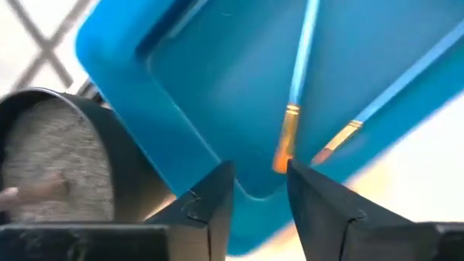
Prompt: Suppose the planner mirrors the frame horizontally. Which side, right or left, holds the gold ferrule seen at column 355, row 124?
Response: left

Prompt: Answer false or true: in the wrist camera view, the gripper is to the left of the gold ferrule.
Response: true

